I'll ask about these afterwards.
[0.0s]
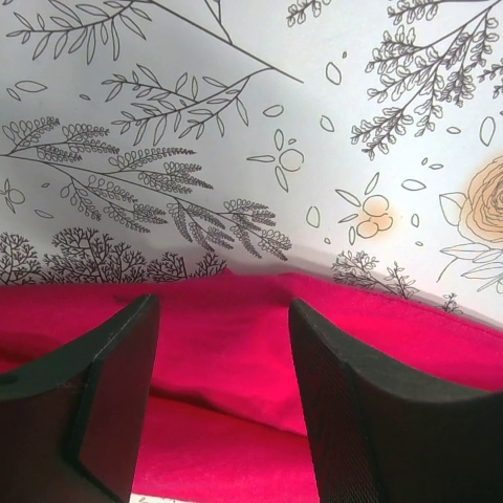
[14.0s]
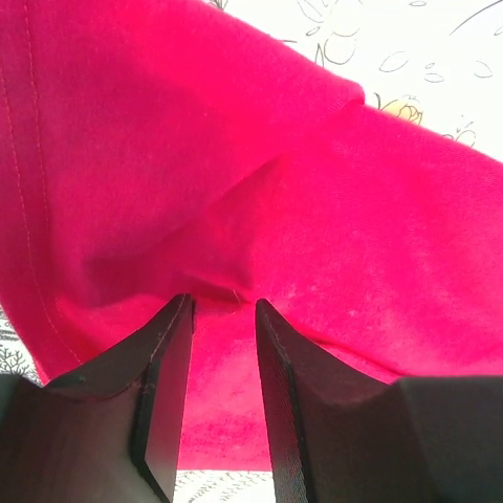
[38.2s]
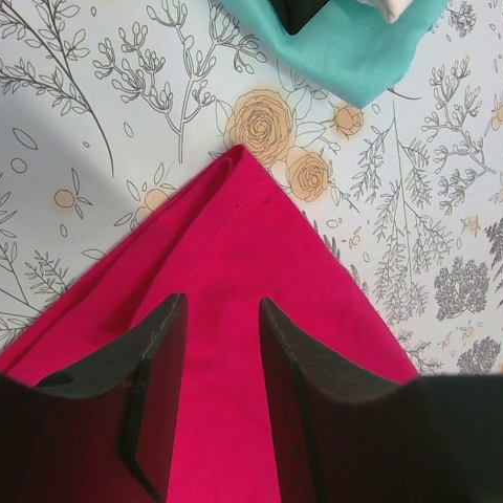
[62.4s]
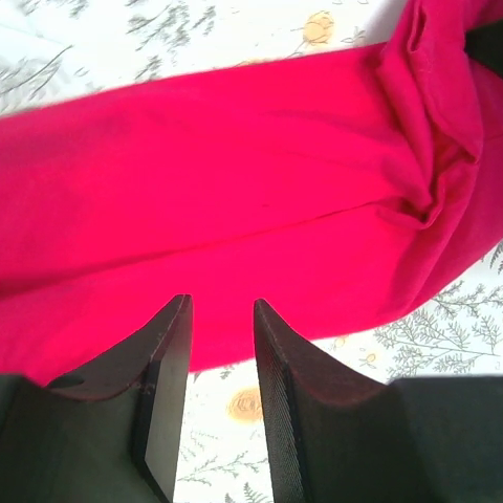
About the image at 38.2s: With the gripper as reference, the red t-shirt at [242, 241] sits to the right.
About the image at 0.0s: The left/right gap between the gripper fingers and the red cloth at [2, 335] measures 8.9 cm left.
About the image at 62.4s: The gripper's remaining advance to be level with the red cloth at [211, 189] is 11.3 cm.
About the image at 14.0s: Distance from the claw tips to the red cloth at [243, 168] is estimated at 5.0 cm.
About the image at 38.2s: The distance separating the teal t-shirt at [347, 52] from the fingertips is 13.1 cm.
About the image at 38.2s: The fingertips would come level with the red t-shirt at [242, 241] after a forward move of 6.2 cm.
